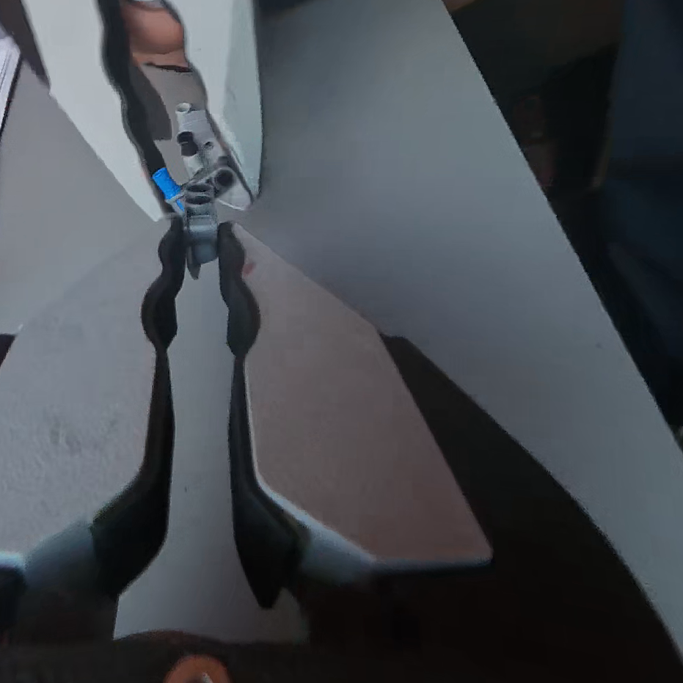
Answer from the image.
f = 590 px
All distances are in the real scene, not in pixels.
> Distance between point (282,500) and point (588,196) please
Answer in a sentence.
I get 13 in.
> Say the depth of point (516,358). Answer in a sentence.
The depth is 8 in.
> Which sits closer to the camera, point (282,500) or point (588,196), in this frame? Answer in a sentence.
That would be point (282,500).
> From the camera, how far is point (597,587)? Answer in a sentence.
The camera is 3 in from point (597,587).
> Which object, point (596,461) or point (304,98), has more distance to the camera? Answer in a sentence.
Point (304,98) is more distant.
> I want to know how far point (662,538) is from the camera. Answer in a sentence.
The depth is 7 in.
